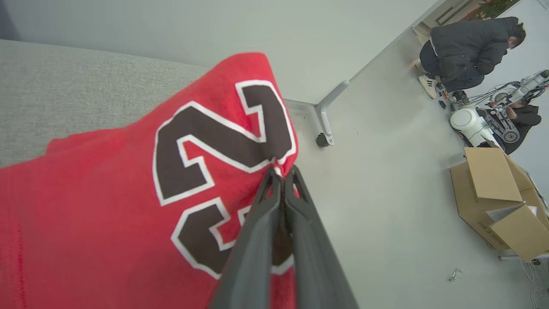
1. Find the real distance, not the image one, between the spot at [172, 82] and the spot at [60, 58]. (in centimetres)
roughly 11.4 cm
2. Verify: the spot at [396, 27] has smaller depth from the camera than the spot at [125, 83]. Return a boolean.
false
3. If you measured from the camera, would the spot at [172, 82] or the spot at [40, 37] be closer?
the spot at [172, 82]
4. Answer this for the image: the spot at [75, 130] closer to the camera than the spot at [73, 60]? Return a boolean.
true
